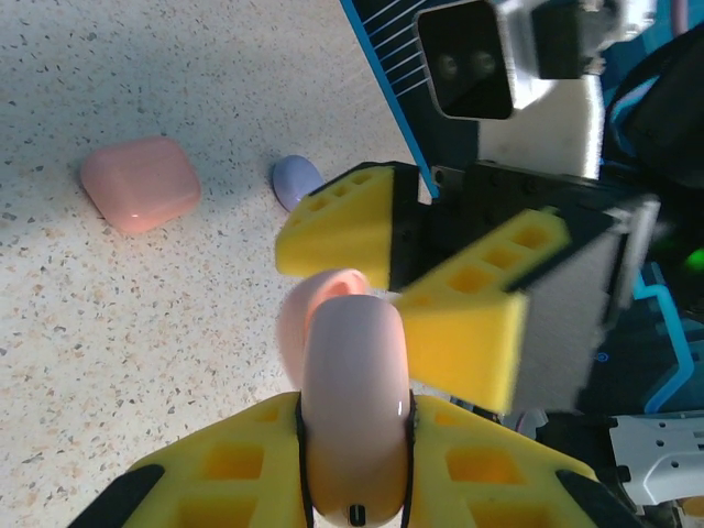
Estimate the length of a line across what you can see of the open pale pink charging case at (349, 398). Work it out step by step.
Real size ≈ 2.0 cm
Opposite edges: (302, 409), (409, 386)
Apparent size = √((409 - 302)² + (409 - 386)²) = 109 px
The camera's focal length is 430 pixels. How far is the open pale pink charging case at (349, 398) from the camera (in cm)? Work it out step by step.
Distance = focal length · real size / apparent size = 430 · 2.0 / 109 = 7.9 cm
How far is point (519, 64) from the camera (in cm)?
13.9
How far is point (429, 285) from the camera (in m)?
0.115
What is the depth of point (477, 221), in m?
0.175
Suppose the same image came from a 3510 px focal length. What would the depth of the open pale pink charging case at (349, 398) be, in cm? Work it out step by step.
Distance = focal length · real size / apparent size = 3510 · 2.0 / 109 = 64.4 cm
